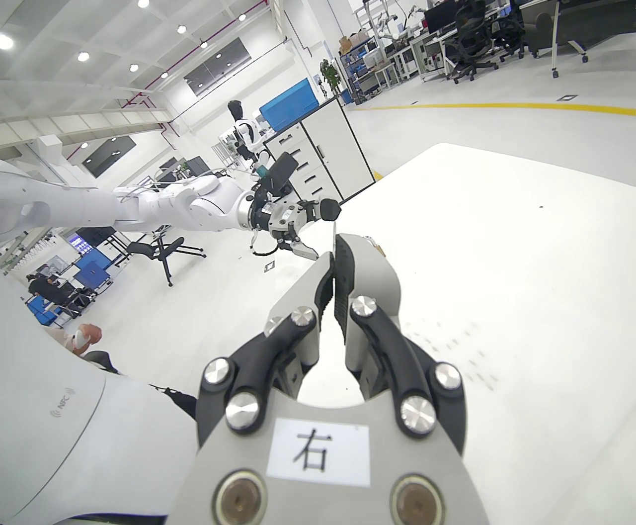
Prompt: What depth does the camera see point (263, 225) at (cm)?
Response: 44.5

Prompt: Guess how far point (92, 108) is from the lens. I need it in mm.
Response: 4686

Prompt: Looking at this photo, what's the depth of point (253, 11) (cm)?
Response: 535.8

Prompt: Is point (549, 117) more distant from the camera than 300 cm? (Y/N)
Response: N

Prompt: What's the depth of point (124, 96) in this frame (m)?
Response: 5.197

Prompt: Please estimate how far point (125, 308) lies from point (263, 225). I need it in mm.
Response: 5105

